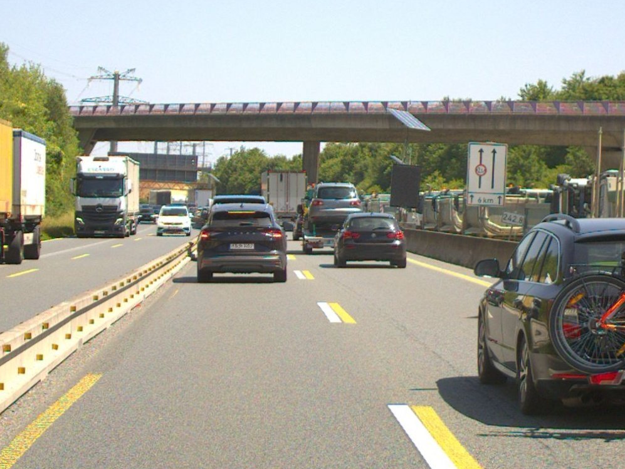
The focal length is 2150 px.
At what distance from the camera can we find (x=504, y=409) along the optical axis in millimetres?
16063

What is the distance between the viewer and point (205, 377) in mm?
18747

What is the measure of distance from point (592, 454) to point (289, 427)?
92.2 inches

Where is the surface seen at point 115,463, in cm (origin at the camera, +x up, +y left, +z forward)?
(-133, 116, 1262)

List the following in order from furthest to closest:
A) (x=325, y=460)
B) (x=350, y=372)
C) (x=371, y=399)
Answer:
(x=350, y=372)
(x=371, y=399)
(x=325, y=460)

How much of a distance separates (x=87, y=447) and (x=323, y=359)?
25.2ft

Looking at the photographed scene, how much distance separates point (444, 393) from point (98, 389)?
2.81 meters

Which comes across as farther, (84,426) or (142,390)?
(142,390)

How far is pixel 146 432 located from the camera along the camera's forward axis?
46.8 ft

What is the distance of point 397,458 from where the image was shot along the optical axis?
12.9 metres

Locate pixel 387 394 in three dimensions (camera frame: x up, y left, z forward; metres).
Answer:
(-1.27, -0.59, 17.14)

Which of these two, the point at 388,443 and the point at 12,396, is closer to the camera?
the point at 388,443

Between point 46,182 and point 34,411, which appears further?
point 46,182

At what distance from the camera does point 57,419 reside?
1509cm

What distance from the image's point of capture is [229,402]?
1635 cm

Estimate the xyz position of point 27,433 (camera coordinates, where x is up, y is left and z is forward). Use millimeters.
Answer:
(-1295, 1863, 14055)

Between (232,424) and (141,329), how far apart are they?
11.2m

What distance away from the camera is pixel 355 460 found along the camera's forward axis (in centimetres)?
1276

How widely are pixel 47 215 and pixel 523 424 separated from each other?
140 feet

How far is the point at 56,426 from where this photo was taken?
14608 mm

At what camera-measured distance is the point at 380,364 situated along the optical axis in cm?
2046

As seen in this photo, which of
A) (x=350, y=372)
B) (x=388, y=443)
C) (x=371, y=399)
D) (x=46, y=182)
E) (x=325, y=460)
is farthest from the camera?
(x=46, y=182)

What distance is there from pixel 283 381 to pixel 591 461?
5.88 meters
